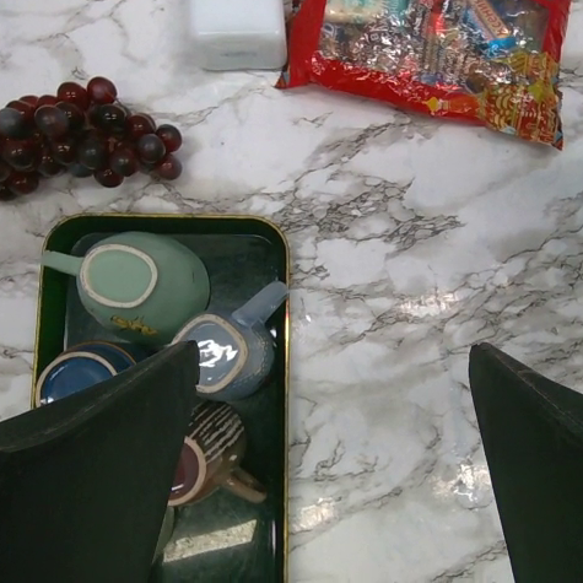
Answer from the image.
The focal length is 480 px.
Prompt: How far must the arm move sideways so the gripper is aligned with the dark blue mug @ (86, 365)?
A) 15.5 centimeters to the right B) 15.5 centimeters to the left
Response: B

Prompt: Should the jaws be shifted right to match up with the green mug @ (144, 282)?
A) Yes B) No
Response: B

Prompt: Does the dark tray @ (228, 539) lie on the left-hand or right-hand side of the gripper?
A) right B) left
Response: B

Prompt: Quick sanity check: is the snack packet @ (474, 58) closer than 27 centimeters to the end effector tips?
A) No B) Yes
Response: A

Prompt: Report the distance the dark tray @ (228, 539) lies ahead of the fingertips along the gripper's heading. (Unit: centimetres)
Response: 0.8 centimeters

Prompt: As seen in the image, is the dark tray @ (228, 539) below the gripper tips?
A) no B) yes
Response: B

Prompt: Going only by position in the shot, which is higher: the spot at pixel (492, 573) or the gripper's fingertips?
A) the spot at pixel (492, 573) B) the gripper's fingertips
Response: B

